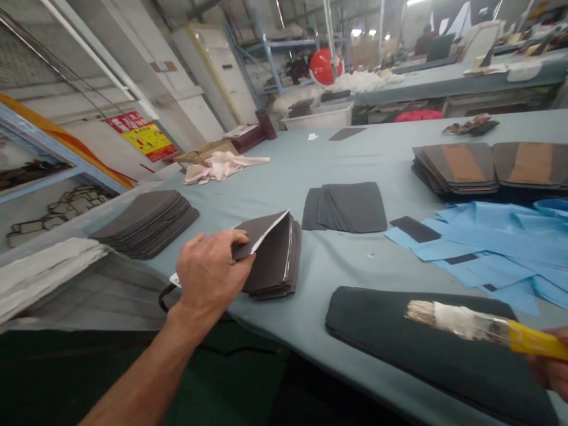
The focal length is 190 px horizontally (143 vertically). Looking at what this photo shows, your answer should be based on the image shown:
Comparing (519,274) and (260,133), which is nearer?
(519,274)

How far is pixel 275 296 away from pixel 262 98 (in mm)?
4666

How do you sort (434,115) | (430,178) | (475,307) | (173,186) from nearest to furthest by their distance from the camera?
1. (475,307)
2. (430,178)
3. (173,186)
4. (434,115)

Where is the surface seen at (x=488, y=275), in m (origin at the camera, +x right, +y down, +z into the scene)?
(0.313, 0.127, 0.250)

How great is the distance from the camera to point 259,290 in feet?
1.026

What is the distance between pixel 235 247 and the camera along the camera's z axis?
0.302 metres

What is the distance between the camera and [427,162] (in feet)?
1.452

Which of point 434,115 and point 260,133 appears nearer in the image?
point 260,133

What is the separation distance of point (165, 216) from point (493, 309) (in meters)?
0.697

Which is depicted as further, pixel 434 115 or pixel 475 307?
pixel 434 115

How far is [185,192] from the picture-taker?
0.855 m

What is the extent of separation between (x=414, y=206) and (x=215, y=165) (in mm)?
826

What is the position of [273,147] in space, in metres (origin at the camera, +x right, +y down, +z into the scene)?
(-0.053, -0.467, 1.045)

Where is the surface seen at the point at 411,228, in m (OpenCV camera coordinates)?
(0.267, 0.043, 0.362)

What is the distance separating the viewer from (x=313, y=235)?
0.425 m

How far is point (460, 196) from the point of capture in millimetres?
345

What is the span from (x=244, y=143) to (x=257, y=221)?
0.873 metres

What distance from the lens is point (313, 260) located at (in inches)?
14.50

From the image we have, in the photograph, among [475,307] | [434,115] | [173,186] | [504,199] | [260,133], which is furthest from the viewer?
[434,115]

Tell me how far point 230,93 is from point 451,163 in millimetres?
3430

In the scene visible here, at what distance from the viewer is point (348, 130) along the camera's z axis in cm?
98.2

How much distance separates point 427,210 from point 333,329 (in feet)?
1.207

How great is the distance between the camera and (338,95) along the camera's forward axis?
204.5 cm
